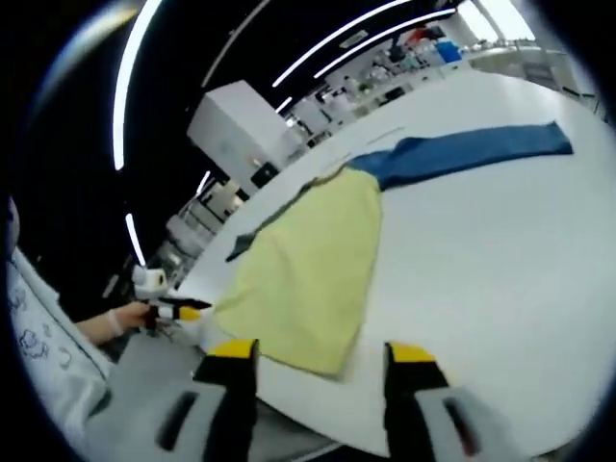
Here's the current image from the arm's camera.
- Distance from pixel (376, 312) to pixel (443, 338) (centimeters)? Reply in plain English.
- Estimated: 5.9 centimeters.
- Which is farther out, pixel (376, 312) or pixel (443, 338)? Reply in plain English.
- pixel (376, 312)
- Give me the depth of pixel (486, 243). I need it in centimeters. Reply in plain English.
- 11.0 centimeters from the camera.
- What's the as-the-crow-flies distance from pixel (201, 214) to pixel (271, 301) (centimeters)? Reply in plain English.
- That's roughly 636.4 centimeters.
